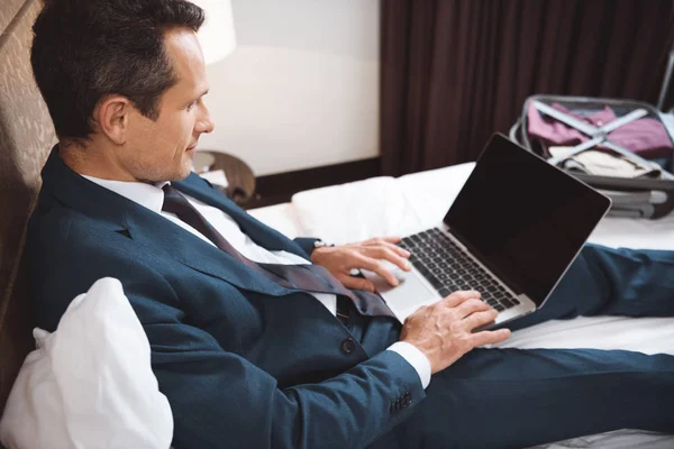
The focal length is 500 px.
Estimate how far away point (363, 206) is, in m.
1.51
